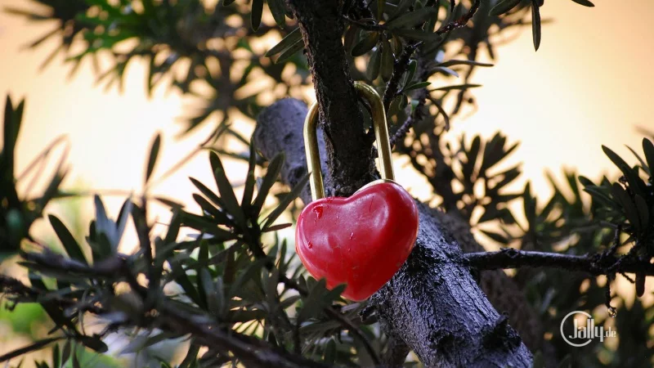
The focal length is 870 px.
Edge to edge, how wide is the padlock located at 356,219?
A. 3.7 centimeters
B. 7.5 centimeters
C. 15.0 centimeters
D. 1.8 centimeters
A. 3.7 centimeters
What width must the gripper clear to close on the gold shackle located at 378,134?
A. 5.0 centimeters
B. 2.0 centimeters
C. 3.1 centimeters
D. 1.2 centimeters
C. 3.1 centimeters
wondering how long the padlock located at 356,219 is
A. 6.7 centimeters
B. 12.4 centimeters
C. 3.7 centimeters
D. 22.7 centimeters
A. 6.7 centimeters
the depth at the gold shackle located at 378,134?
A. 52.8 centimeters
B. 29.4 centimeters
B. 29.4 centimeters
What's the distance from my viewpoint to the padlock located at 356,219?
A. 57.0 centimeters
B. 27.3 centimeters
B. 27.3 centimeters
